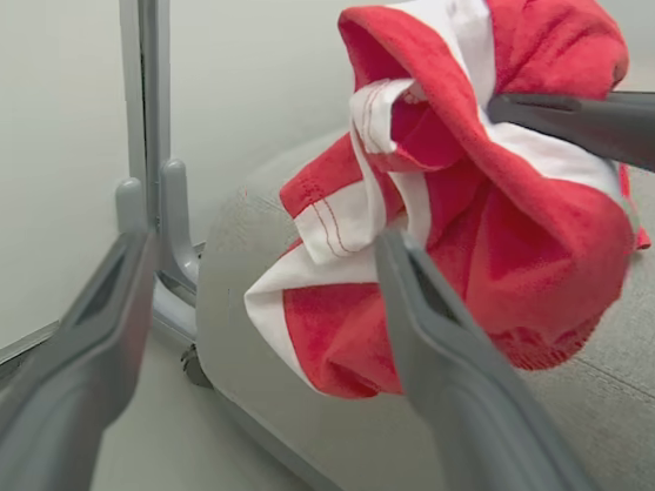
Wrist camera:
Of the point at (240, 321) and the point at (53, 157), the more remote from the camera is the point at (53, 157).
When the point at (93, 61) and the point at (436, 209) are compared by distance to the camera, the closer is the point at (436, 209).
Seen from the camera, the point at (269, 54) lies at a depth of 844 millimetres.
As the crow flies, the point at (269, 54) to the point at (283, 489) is 589 millimetres.
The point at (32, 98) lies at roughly 568 millimetres from the camera.
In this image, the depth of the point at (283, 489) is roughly 647 millimetres.
